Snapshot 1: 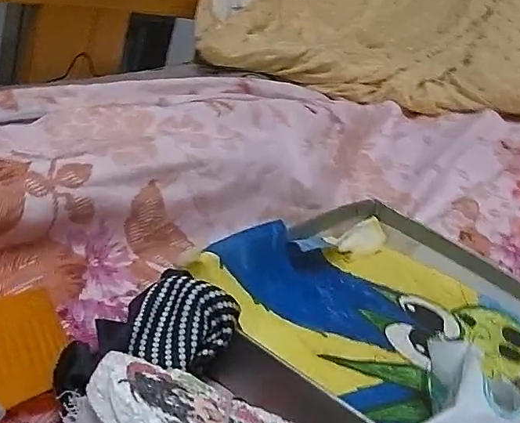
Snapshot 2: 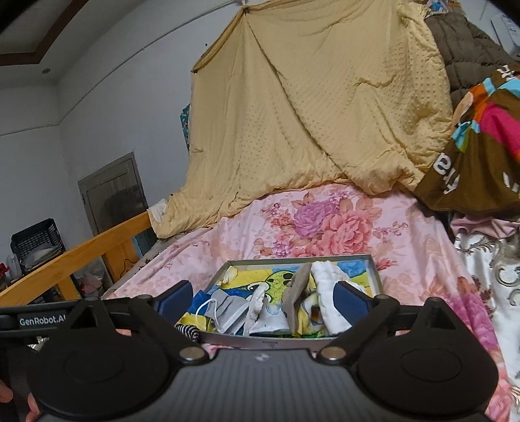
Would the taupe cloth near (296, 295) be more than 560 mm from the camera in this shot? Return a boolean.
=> False
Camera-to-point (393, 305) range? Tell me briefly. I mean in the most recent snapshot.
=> Somewhere near 79 mm.
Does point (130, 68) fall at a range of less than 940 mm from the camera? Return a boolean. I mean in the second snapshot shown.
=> False
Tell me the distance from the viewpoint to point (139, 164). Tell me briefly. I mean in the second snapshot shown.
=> The camera is 1456 mm from point (139, 164).
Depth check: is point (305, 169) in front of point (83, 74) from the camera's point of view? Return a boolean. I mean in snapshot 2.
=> True
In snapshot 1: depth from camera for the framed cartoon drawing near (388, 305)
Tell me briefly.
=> Around 384 mm.
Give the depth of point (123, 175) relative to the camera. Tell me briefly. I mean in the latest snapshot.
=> 1535 mm.
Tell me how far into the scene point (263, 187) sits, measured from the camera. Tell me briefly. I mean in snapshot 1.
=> Roughly 385 mm.
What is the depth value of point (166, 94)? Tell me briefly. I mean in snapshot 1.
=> Roughly 466 mm from the viewpoint.
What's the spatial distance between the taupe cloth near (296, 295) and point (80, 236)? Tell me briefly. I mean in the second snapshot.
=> About 2430 mm, straight-line.
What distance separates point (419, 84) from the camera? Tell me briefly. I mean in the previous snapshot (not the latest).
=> 677 mm or so.
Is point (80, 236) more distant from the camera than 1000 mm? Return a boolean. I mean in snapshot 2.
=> True
